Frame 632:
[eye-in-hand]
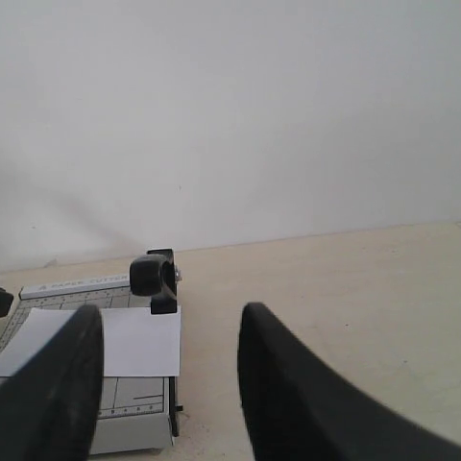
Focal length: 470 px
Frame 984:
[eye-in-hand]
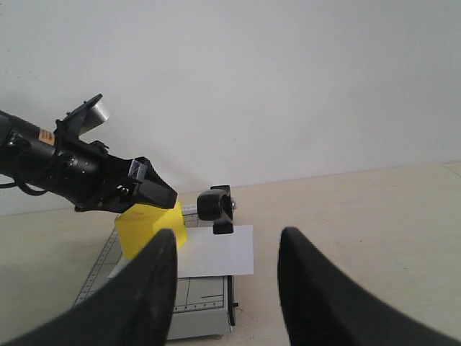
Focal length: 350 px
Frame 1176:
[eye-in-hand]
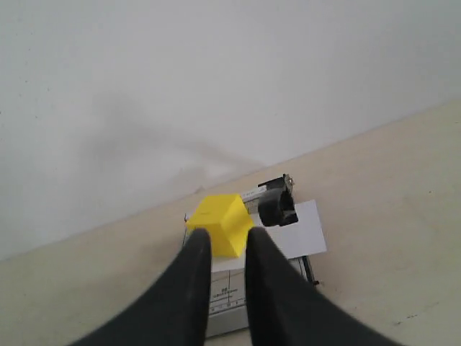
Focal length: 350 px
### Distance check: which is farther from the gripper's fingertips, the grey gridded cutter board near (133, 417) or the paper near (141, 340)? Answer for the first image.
paper

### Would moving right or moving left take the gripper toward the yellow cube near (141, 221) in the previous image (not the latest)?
left

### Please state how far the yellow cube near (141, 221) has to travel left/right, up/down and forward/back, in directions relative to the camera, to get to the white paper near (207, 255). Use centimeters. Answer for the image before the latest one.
right 7.8; down 4.8; forward 2.4

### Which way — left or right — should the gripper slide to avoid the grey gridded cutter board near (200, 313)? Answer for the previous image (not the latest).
right

